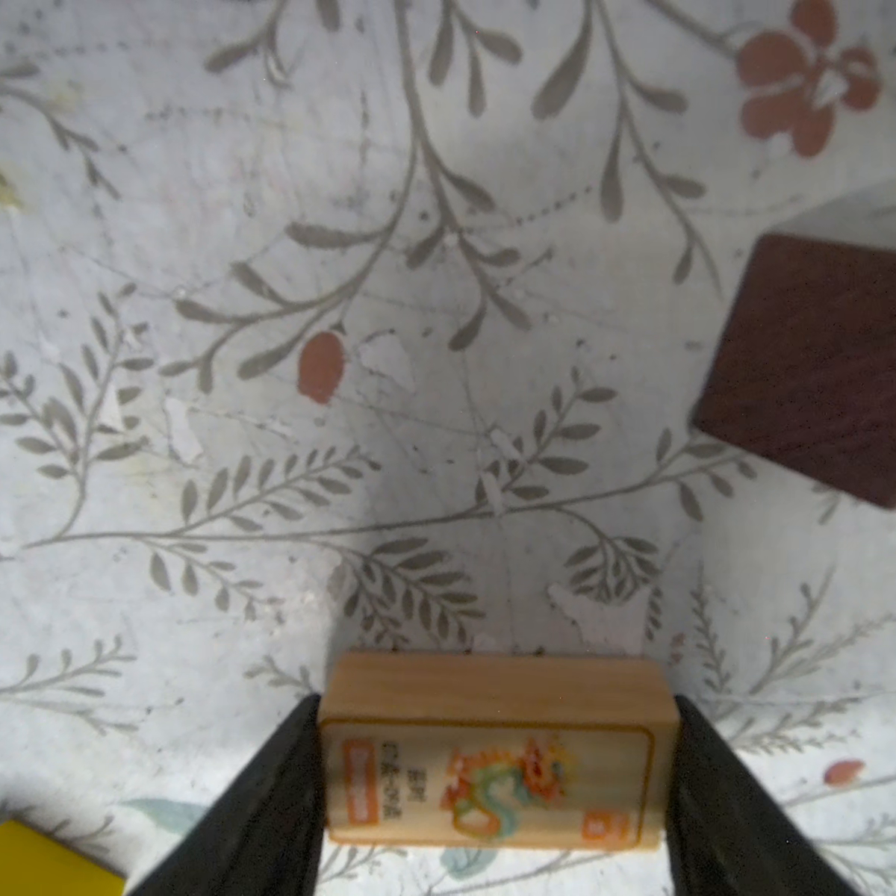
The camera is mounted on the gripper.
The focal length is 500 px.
(1) Along its longest axis, how long is the pale wood block? Give it in centimetres. No need to be exact.
Solution: 6 cm
